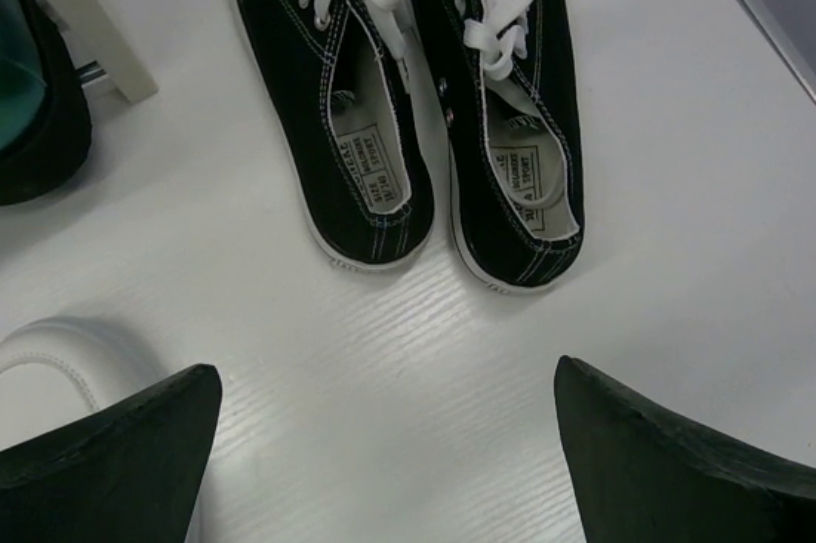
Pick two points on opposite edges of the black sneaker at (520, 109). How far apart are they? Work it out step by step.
Actual span ≈ 6.2 cm
Endpoints: (446, 119), (575, 102)
Apparent span = √((575 − 446)² + (119 − 102)²) = 130 px
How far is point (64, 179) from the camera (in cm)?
27.4
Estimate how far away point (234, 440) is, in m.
0.289
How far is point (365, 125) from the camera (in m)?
0.279
